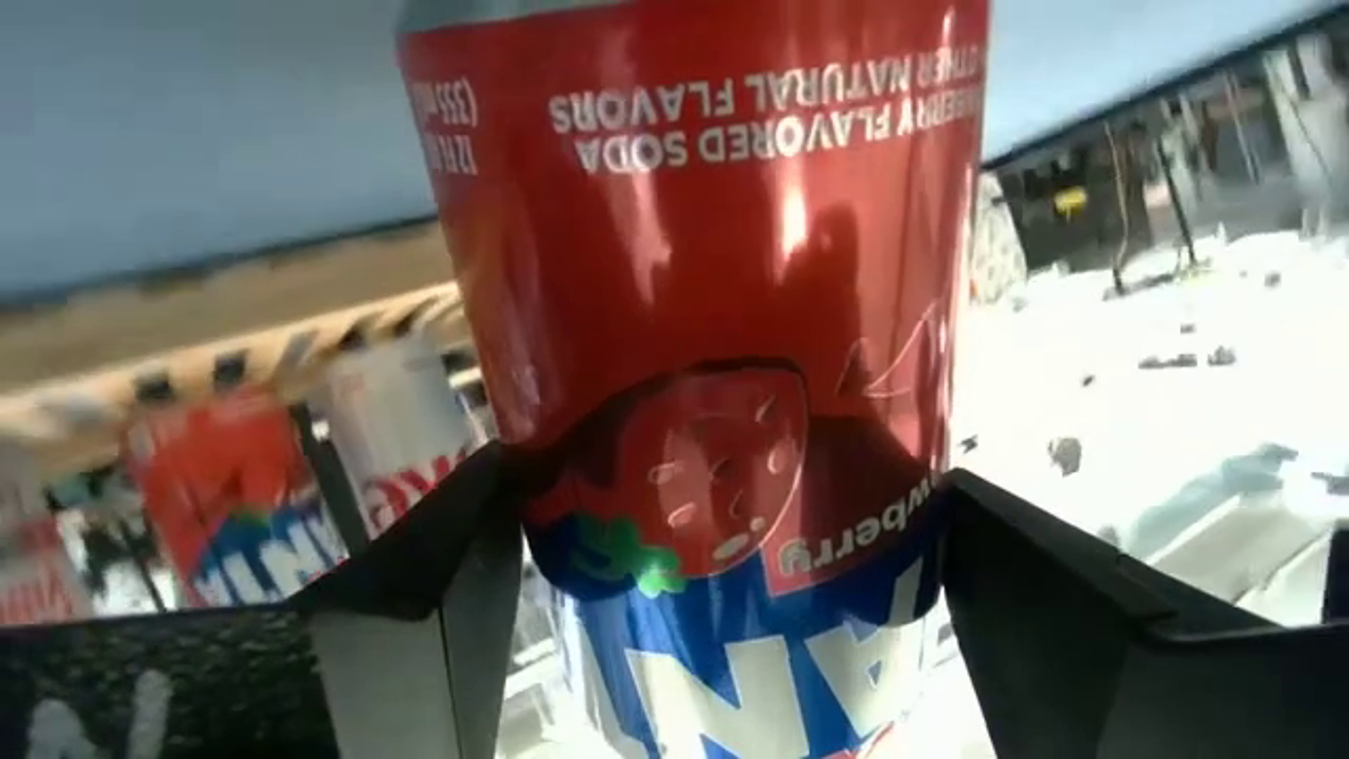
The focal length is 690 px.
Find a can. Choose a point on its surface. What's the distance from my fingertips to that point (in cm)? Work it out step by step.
Where the fingertips would meet: at (745, 500), depth ≈ 10.9 cm
Can: at (386, 401), depth ≈ 41.8 cm
Ahead = object depth - fingertip depth = 41.8 - 10.9 = 30.9 cm
Right of the fingertips ≈ -18.9 cm
Down from the fingertips ≈ -0.8 cm
Straight-line distance = √(ahead² + right² + down²) = √(30.9² + (-18.9)² + (-0.8)²) = 36.2 cm
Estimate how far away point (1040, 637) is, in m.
0.082
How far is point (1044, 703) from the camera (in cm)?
8.1
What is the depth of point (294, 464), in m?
0.376
